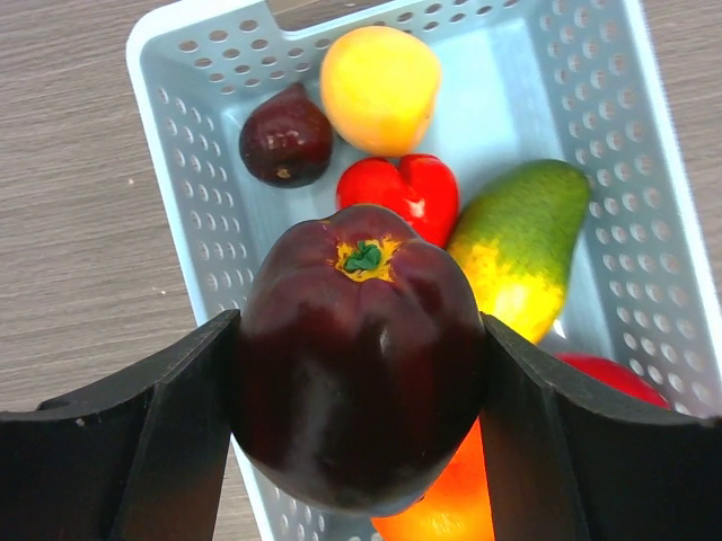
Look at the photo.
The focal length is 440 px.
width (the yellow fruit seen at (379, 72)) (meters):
0.059
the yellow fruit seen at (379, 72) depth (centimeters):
20.7
